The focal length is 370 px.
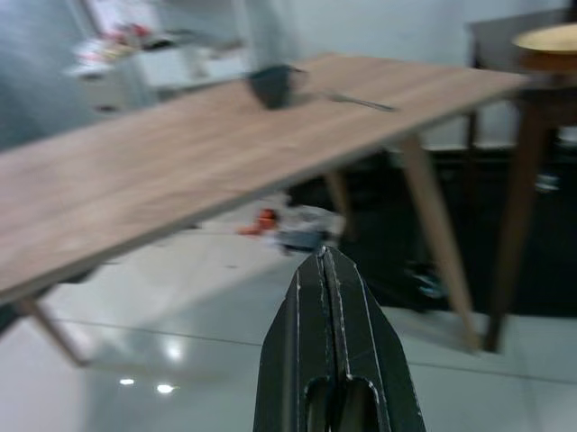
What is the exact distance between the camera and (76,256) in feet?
1.264

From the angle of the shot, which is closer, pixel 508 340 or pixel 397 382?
pixel 397 382

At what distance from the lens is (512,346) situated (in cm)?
89.7

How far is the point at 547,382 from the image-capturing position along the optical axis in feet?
2.656

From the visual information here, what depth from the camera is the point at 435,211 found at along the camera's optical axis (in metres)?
0.696

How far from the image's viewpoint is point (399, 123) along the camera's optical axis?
49.2 cm

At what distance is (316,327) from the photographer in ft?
0.244

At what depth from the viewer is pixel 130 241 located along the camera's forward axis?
1.306ft

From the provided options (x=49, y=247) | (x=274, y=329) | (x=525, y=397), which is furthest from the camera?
(x=525, y=397)

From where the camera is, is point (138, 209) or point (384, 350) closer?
point (384, 350)

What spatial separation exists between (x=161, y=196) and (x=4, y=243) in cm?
19.2

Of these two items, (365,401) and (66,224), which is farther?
(66,224)

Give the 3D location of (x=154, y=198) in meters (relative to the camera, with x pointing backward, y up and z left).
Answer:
(-0.458, 0.017, 0.171)

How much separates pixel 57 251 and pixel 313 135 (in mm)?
347

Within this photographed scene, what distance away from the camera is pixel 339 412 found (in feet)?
0.209

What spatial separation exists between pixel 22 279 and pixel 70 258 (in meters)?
0.047

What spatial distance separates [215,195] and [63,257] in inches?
6.83

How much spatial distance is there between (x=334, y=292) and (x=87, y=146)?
85.0 centimetres

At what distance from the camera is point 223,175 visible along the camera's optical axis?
1.552 ft

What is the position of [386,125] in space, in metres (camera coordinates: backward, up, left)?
(-0.494, 0.117, -0.128)

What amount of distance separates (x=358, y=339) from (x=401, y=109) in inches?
20.37

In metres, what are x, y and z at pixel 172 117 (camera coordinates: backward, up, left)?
(-0.805, 0.208, 0.262)

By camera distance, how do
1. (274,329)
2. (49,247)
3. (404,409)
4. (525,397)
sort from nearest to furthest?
1. (404,409)
2. (274,329)
3. (49,247)
4. (525,397)
